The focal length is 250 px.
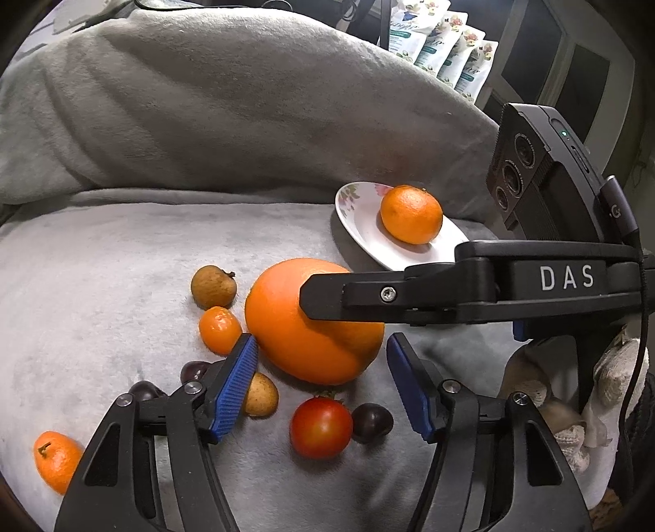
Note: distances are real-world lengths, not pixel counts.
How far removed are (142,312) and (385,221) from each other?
23.8cm

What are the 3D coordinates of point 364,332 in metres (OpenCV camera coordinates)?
(0.019, 0.028, 0.111)

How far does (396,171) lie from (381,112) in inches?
3.50

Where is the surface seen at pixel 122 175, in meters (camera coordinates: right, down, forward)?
(-0.195, -0.094, 0.173)

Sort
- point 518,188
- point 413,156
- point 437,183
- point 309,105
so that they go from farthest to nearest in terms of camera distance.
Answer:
point 437,183 > point 413,156 > point 309,105 > point 518,188

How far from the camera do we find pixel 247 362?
0.102 m

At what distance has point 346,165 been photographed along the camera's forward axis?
254mm

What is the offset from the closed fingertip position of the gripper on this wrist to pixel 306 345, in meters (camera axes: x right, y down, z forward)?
(-0.007, -0.003, -0.024)

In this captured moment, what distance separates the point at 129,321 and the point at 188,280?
0.053 metres

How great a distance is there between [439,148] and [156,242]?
33.3 cm

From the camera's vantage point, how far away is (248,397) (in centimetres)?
10.3

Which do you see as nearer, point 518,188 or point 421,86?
point 518,188

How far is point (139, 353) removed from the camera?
0.112 metres

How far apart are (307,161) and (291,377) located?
19.6 centimetres

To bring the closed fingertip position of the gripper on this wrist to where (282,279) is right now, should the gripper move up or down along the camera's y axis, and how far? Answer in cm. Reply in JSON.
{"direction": "up", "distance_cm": 3.1}

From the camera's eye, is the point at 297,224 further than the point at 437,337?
Yes

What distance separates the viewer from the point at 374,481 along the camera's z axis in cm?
10.0

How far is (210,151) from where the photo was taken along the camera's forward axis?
191 millimetres

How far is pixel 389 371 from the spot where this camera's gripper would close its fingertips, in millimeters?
61

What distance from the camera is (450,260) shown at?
0.875 ft

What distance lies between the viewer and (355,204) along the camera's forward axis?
262mm

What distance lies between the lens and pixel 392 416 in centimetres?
12.2

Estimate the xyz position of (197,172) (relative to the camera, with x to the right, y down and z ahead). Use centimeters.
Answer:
(-12.1, -9.6, 20.7)

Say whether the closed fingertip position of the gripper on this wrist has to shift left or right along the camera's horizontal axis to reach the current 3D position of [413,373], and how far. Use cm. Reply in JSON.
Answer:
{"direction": "right", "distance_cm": 3.3}

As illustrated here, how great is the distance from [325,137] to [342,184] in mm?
69

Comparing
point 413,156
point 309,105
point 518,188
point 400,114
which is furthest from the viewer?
point 413,156

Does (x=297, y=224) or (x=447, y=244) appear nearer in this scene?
(x=297, y=224)
